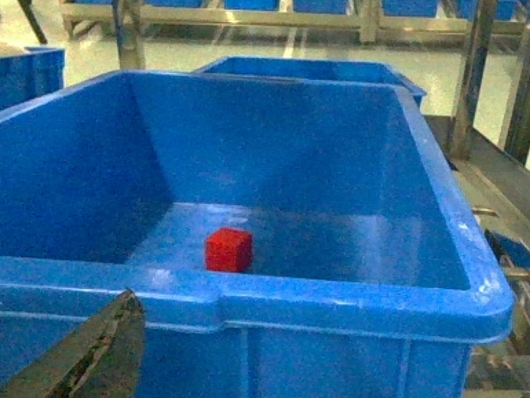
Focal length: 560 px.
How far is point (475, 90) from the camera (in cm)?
103.5
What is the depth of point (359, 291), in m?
0.218
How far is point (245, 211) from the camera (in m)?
0.701
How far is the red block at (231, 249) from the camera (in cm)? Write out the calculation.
Actual size ≈ 4.5 cm
Edges: (205, 249), (251, 249)
Size in pixels = 251 - 205 = 46 px
Depth = focal length · actual size / size in pixels = 560 · 4.5 / 46 = 54.8 cm
